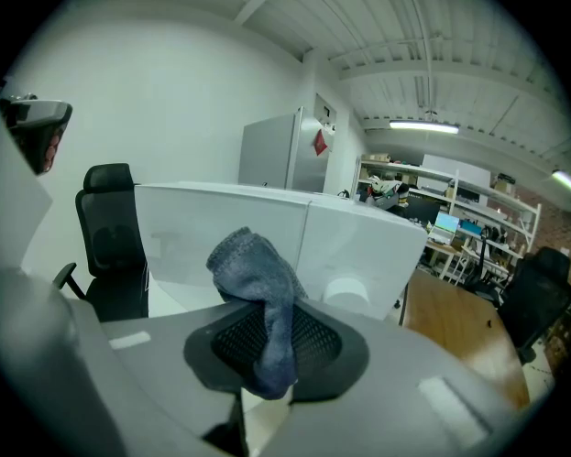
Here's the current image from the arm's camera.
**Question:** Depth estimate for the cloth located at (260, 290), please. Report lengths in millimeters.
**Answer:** 89mm

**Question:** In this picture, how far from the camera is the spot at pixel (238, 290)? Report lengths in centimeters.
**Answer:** 9.0cm

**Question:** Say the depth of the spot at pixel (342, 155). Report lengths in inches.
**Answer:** 72.4in

